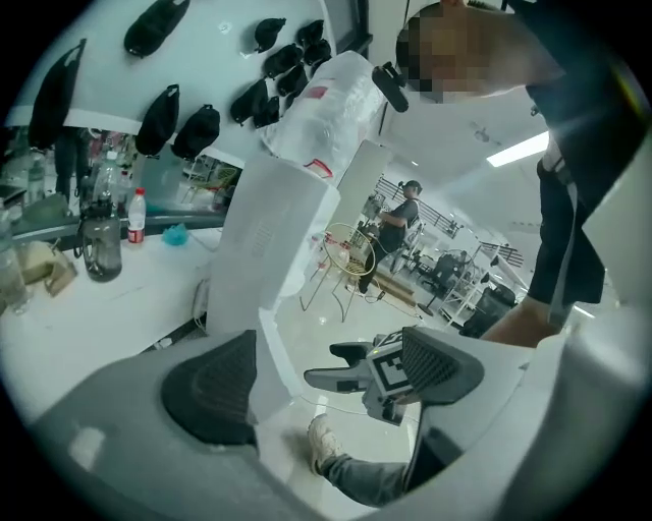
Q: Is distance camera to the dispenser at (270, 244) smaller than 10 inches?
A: nope
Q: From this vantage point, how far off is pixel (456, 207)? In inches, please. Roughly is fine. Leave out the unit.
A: 149
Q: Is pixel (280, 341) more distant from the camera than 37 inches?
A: nope
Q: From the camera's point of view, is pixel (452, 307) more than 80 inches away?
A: yep
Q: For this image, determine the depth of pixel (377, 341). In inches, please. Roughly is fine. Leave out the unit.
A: 9
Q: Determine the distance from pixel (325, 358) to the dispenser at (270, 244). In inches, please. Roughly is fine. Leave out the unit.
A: 32
